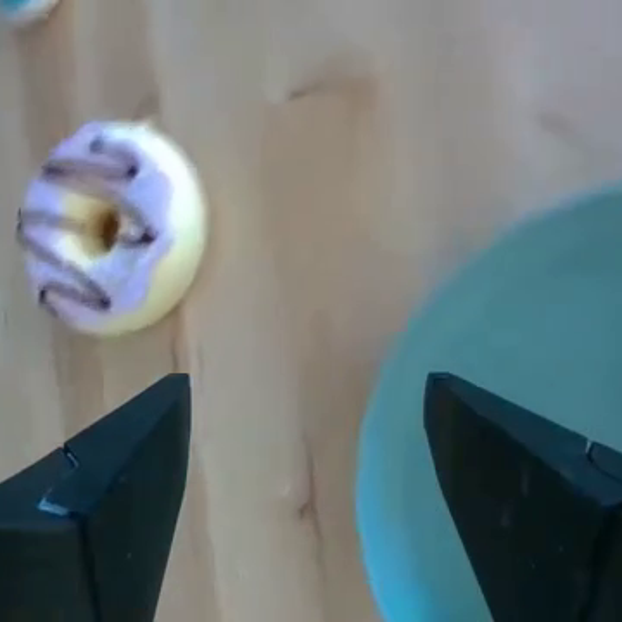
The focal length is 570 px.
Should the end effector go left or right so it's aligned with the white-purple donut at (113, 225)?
left
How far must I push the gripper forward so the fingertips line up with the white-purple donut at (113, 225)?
approximately 0.125 meters
